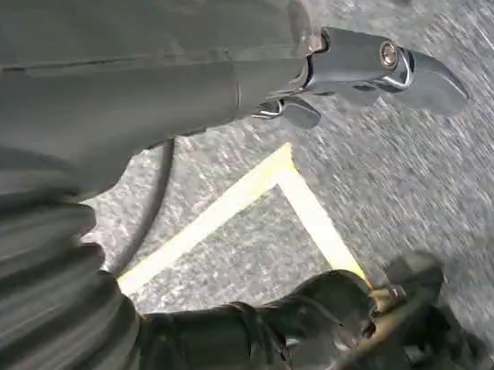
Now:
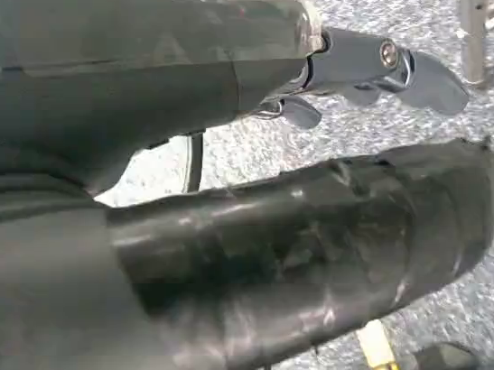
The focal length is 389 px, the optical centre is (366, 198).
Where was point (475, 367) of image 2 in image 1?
[438, 267]
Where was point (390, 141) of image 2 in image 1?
hidden
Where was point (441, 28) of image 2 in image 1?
out of view
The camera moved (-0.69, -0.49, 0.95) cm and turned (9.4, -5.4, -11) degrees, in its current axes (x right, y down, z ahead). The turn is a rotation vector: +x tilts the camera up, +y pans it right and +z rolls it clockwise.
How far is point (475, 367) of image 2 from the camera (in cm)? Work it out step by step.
In image 1: (438, 267)
Lens distortion: small
With the camera's turn undone = (438, 267) rotated by (-9.4, 5.4, 11) degrees = (459, 355)
Parallax in x = 459 − 475 = -16 px
Pixels from centre = 459 − 366 = 93 px
Depth = (focal length × move right − pixels from centre × move ahead) ÷ parallax = (389 × (-0.69) − 93 × 0.95) ÷ (-16) = (-268.41 − 88.35) ÷ (-16) = -356.76 ÷ (-16) = 22.3 cm
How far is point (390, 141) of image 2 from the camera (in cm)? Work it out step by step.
In image 1: hidden, so can't triangulate
Estimated depth ≈ 25.7 cm
